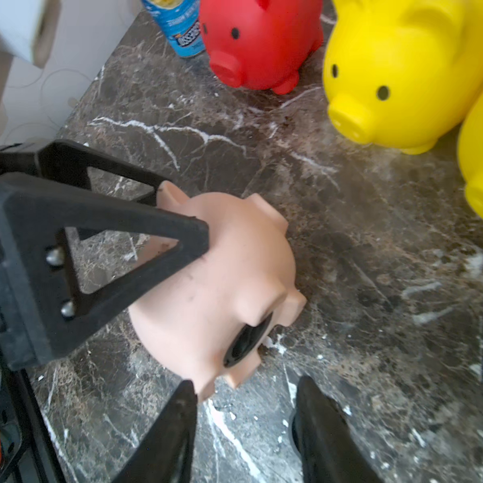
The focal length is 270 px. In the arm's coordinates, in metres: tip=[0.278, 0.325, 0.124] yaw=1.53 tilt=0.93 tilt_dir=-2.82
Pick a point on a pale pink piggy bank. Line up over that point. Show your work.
Pale pink piggy bank: pixel (205, 319)
Spot straight below the gripper: (314, 376)
Error right in the picture ~ -0.035 m
Error up in the picture ~ 0.029 m
Picture right, in the arm's axes = (cos(yaw), sin(yaw)) = (cos(1.53), sin(1.53)) = (0.041, 0.999)
Picture up, in the arm's axes = (-sin(yaw), cos(yaw)) = (-0.999, 0.041)
Move = error right * picture right + error up * picture up = -0.035 * (0.041, 0.999) + 0.029 * (-0.999, 0.041) = (-0.030, -0.034) m
Target = tip + move = (0.278, 0.325) + (-0.030, -0.034) = (0.248, 0.291) m
Distance to move = sqrt((-0.030)**2 + (-0.034)**2) = 0.045 m
Lined up before the move (within 0.02 m)? 0.045 >= 0.02, so no
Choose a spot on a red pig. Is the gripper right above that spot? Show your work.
Red pig: pixel (261, 36)
Spot straight below the gripper: (314, 376)
Error right in the picture ~ -0.007 m
Error up in the picture ~ 0.233 m
Picture right, in the arm's axes = (cos(yaw), sin(yaw)) = (cos(1.53), sin(1.53)) = (0.041, 0.999)
Picture up, in the arm's axes = (-sin(yaw), cos(yaw)) = (-0.999, 0.041)
Move = error right * picture right + error up * picture up = -0.007 * (0.041, 0.999) + 0.233 * (-0.999, 0.041) = (-0.233, 0.003) m
Target = tip + move = (0.278, 0.325) + (-0.233, 0.003) = (0.045, 0.328) m
Distance to move = sqrt((-0.233)**2 + 0.003**2) = 0.233 m
Lined up (within 0.02 m)? 0.233 >= 0.02, so no
